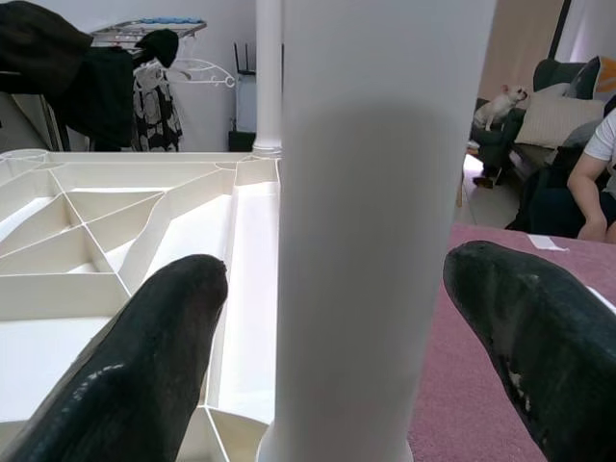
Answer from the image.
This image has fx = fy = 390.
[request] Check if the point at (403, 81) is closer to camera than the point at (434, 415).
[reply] yes
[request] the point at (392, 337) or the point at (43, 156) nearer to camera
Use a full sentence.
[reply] Between the point at (392, 337) and the point at (43, 156), the lens is nearest to the point at (392, 337).
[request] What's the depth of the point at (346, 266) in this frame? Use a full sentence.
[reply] The depth of the point at (346, 266) is 76 millimetres.
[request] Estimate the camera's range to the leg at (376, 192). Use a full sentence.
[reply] From where the picture was taken, the leg at (376, 192) is about 69 millimetres away.
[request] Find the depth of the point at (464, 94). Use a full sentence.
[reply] In this image, the depth of the point at (464, 94) is roughly 70 millimetres.
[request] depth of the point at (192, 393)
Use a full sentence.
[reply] The camera sees the point at (192, 393) at a depth of 78 millimetres.
